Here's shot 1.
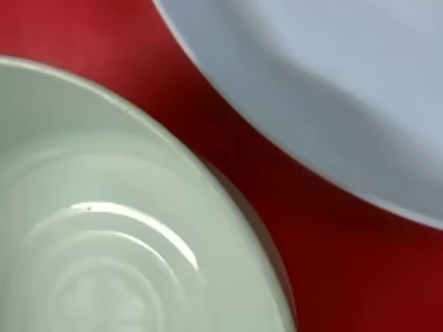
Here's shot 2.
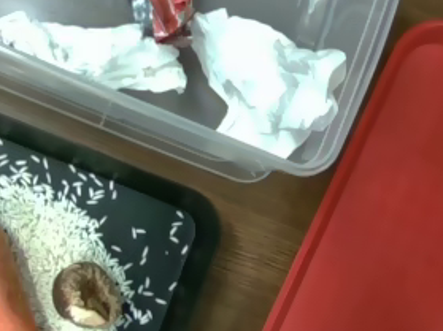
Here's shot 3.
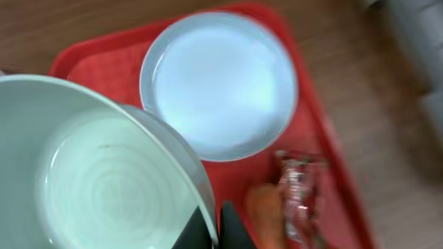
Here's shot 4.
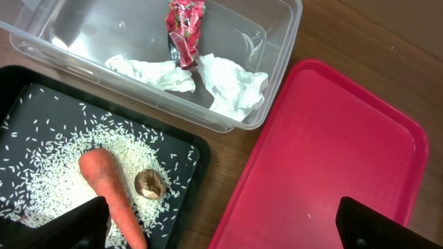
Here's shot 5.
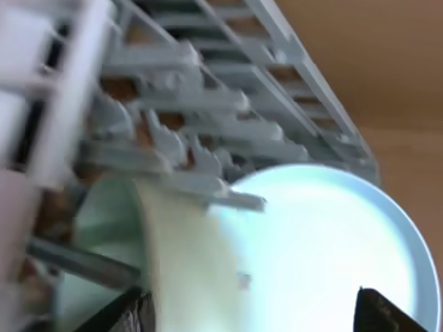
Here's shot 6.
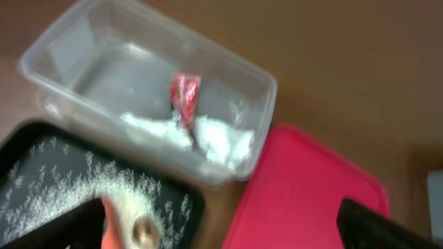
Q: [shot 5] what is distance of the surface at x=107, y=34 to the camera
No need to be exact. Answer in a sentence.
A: The surface at x=107, y=34 appears at a camera distance of 14 cm.
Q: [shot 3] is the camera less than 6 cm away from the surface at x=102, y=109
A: no
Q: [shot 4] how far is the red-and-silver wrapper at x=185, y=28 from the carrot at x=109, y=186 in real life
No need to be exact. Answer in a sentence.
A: In the real scene, the carrot at x=109, y=186 and the red-and-silver wrapper at x=185, y=28 are separated by 24 cm, point to point.
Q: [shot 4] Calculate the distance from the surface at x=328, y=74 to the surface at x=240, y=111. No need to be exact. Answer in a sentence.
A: Going straight from the surface at x=328, y=74 to the surface at x=240, y=111 covers 20 cm.
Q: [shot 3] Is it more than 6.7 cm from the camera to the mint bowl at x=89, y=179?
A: yes
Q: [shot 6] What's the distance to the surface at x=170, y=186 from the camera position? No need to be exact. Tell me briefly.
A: The scene depth at the surface at x=170, y=186 is 37 cm.
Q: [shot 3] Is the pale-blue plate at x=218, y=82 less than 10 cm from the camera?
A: no
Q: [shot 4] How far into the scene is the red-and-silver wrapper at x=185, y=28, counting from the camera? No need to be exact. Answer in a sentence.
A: Looking through the camera, the red-and-silver wrapper at x=185, y=28 is about 35 cm away.
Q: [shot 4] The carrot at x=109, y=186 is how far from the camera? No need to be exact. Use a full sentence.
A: The distance from the camera to the carrot at x=109, y=186 comes out to 28 cm.
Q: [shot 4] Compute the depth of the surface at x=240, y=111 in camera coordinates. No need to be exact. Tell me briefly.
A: The surface at x=240, y=111 sits 30 cm from the camera.
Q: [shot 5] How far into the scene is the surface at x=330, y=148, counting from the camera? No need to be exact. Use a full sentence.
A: The distance from the camera to the surface at x=330, y=148 comes out to 46 cm.
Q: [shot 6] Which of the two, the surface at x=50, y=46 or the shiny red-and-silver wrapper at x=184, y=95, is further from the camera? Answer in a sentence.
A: Comparing the shiny red-and-silver wrapper at x=184, y=95 and the surface at x=50, y=46, the more distant object is the shiny red-and-silver wrapper at x=184, y=95.
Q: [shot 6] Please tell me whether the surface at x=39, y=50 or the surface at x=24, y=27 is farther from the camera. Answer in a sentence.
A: Between the surface at x=24, y=27 and the surface at x=39, y=50, the one that lies farther from the camera is the surface at x=24, y=27.
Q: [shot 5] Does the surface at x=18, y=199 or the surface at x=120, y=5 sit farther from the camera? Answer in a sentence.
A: Of the surface at x=18, y=199 and the surface at x=120, y=5, the one farther from the camera is the surface at x=120, y=5.
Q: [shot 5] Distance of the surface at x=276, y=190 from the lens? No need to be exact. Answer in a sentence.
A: Measured from the camera, the surface at x=276, y=190 is 29 cm away.
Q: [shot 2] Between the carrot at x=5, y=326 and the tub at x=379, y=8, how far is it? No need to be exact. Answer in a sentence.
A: In the real scene, the tub at x=379, y=8 and the carrot at x=5, y=326 are separated by 27 cm, point to point.
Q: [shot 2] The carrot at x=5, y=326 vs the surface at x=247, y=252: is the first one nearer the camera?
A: yes
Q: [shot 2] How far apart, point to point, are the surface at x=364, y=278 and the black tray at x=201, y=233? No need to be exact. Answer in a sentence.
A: Measured point to point, the surface at x=364, y=278 and the black tray at x=201, y=233 are 12 cm apart.
